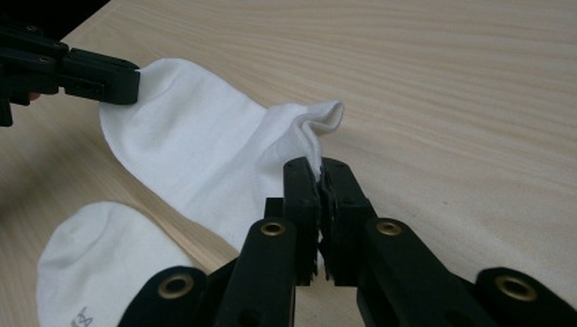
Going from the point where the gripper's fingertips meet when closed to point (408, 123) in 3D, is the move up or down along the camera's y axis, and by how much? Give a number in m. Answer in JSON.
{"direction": "up", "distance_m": 0.030}

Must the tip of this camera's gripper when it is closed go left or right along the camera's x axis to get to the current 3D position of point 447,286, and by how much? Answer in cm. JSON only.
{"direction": "right", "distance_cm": 1.9}

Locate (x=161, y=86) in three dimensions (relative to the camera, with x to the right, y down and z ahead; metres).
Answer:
(-0.084, -0.051, 0.196)

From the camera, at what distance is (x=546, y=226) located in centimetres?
12.7

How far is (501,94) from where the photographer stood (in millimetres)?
166

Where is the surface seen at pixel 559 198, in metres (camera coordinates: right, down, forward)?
(0.121, 0.016, 0.131)

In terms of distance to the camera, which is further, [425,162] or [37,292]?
[37,292]

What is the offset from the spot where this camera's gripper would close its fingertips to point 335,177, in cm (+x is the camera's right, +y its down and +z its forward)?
(0.5, -0.2, -2.4)

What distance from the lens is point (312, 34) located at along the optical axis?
24.2cm

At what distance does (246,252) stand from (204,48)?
259 mm

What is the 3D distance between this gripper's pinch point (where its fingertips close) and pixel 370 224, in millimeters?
43

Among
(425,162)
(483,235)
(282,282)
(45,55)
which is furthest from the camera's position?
(45,55)

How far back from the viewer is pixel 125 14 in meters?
0.37

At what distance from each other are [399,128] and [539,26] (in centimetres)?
11.2

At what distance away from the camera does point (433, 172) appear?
0.15 metres

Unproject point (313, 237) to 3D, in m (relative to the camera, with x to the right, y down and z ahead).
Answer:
(0.007, 0.019, 0.077)

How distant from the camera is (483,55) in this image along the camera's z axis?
0.603 ft

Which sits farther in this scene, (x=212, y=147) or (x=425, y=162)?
(x=212, y=147)

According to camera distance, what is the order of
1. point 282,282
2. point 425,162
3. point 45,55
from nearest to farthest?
1. point 282,282
2. point 425,162
3. point 45,55

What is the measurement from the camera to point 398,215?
147 millimetres

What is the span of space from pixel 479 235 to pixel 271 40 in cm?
20.9

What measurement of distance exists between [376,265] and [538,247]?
4.22 inches

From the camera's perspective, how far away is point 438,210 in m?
0.14

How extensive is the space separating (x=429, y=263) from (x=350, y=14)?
234 mm

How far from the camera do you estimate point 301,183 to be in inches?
3.41

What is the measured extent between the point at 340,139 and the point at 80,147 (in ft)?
0.72

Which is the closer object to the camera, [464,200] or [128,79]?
[464,200]
